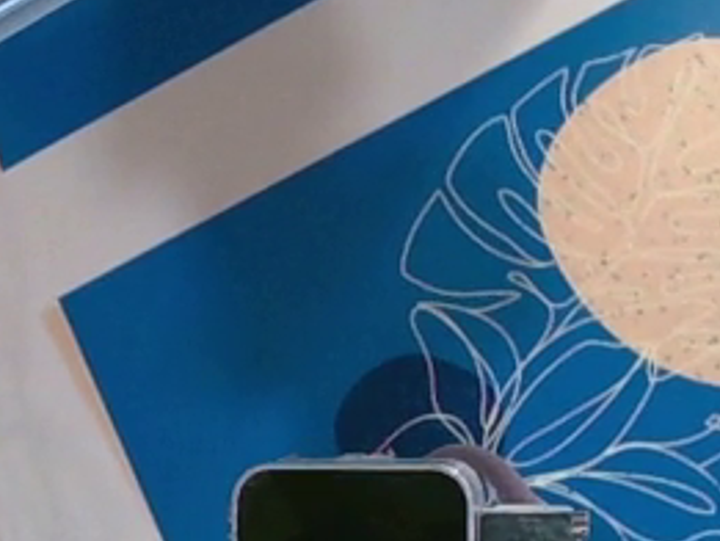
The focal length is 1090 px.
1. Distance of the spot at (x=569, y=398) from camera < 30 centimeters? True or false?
False.
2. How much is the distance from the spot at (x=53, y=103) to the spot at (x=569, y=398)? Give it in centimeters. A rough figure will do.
Around 43 centimeters.
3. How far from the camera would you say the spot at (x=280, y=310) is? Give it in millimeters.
Around 756 millimeters.
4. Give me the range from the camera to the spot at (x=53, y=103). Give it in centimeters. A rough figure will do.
Around 82 centimeters.
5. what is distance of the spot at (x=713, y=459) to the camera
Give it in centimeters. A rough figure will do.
Around 71 centimeters.
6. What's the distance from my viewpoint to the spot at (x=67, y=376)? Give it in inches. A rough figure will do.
Around 30 inches.
